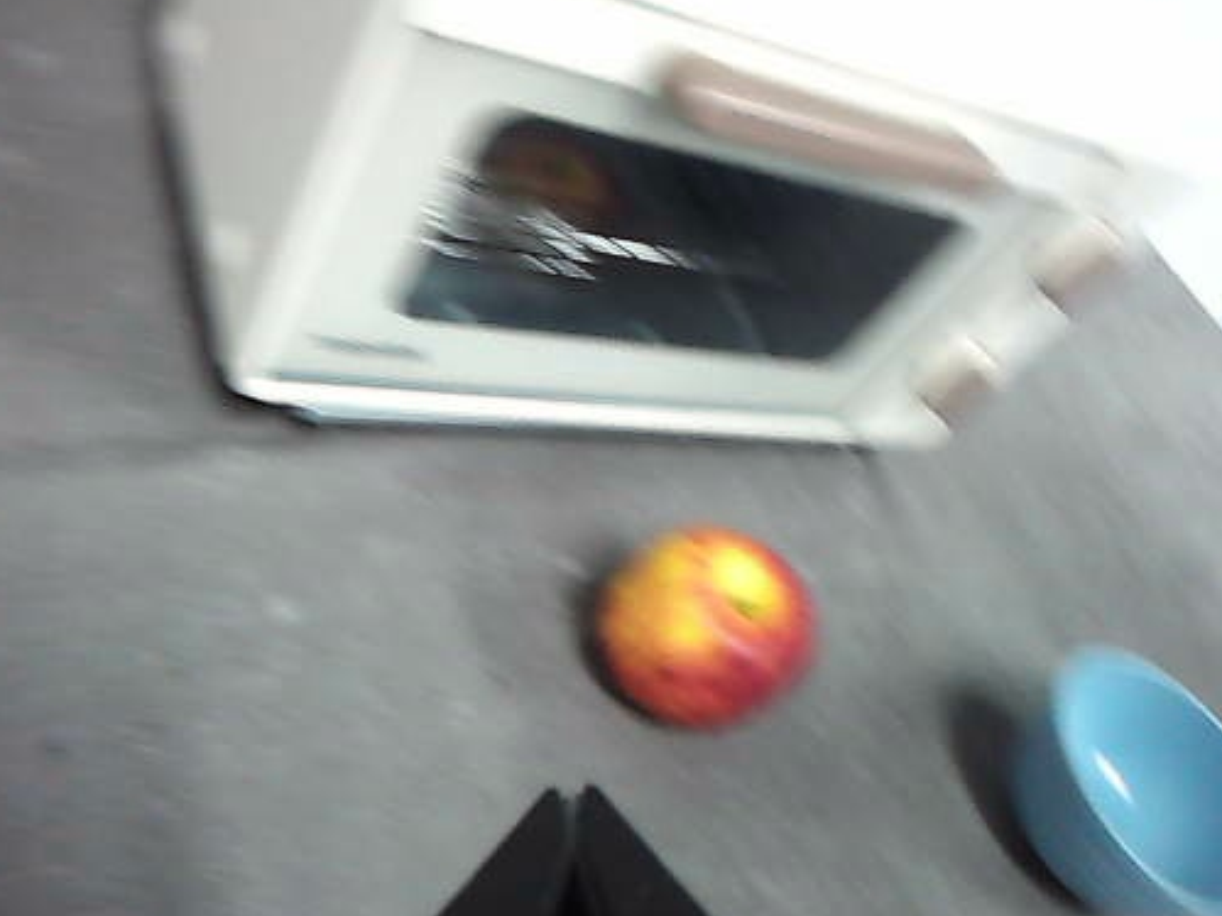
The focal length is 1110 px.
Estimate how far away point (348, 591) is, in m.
0.40
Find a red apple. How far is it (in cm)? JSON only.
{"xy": [704, 628], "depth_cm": 39.0}
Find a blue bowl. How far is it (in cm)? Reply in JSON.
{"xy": [1147, 792], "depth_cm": 51.6}
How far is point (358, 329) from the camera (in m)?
0.39
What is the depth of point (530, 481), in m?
0.48
